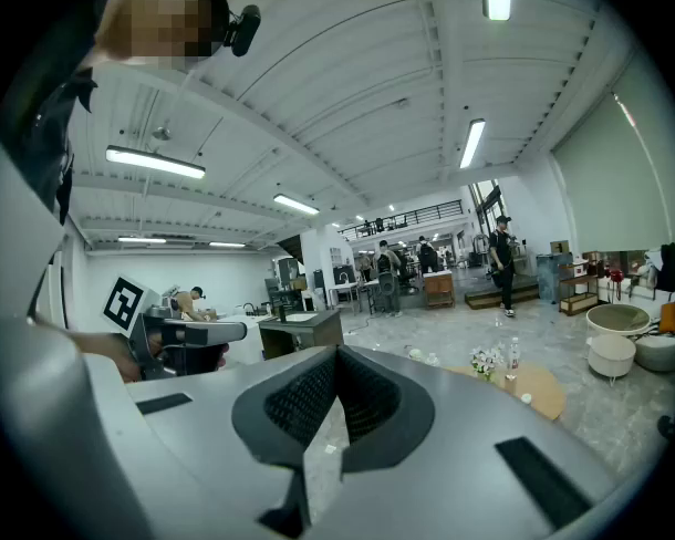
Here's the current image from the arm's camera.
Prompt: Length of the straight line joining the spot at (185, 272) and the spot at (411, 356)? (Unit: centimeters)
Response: about 594 centimetres

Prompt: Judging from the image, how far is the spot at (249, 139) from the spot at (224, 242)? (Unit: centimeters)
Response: about 384 centimetres

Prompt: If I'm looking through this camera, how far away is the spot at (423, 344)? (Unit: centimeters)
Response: about 198 centimetres

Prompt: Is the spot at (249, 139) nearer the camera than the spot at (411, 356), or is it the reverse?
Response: the spot at (411, 356)

